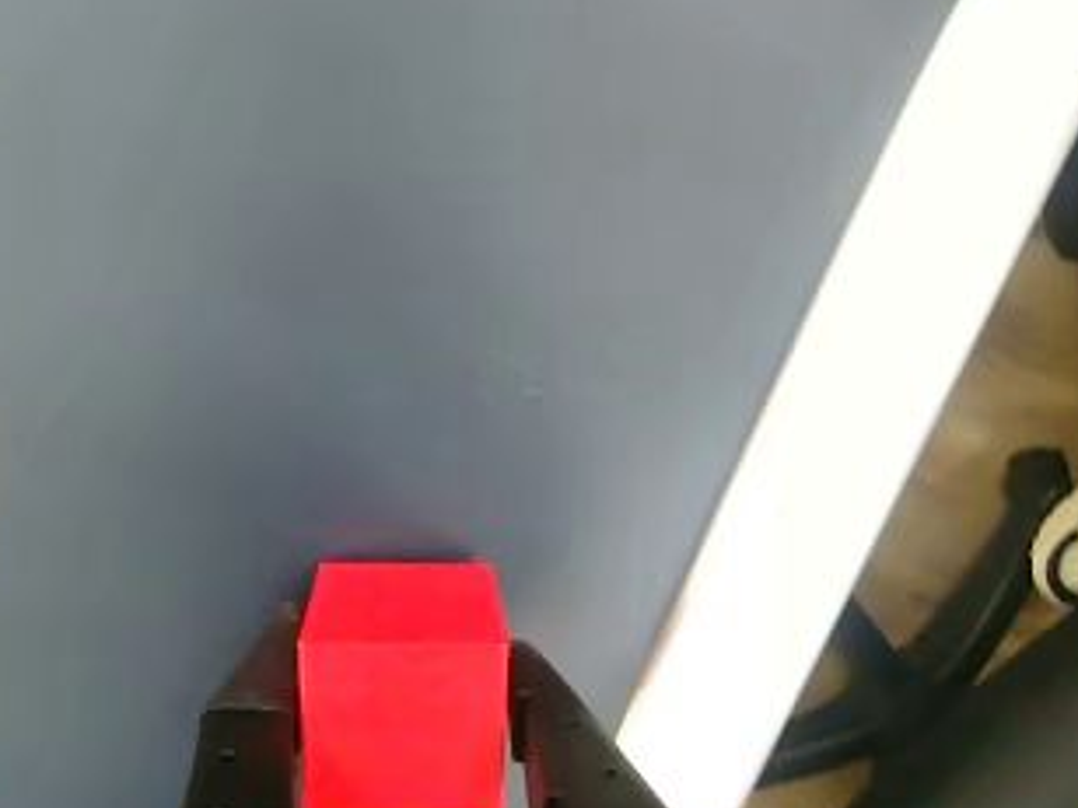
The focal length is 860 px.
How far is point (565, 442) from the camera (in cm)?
16.4
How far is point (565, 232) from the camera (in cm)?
15.7
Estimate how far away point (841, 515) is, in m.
0.170
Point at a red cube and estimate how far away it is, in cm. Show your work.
Position in the image: (407, 652)
Endpoints: (302, 694), (505, 694)
Size in the image = 505 - 302 = 203 px
True size ≈ 3.0 cm
Distance from the camera = focal length × true size / size in the image = 860 × 3.0 / 203 = 12.7 cm
